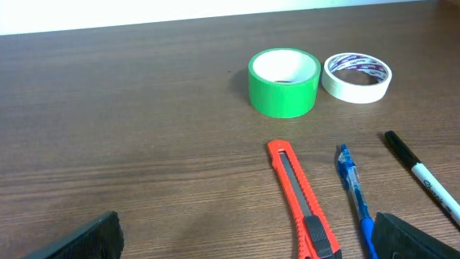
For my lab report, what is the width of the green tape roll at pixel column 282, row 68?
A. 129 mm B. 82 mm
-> B. 82 mm
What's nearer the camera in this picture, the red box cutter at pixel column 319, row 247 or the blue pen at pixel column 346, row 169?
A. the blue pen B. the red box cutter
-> B. the red box cutter
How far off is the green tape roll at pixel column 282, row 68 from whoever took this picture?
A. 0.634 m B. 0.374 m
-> B. 0.374 m
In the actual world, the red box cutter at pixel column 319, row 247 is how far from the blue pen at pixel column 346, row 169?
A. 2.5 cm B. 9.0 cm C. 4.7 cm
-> B. 9.0 cm
